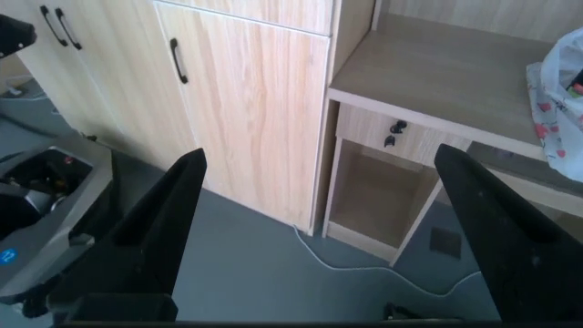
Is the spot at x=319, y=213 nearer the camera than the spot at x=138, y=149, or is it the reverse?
The spot at x=319, y=213.
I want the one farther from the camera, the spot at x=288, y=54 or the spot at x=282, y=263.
The spot at x=282, y=263.
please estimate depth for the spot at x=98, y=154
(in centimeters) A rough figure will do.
Around 109cm.
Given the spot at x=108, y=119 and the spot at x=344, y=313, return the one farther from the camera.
The spot at x=108, y=119.
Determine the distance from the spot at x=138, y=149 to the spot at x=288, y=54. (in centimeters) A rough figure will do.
Around 87cm.
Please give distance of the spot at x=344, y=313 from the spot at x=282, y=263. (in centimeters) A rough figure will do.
Around 27cm.
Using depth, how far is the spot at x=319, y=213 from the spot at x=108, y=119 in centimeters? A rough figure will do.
Around 88cm.
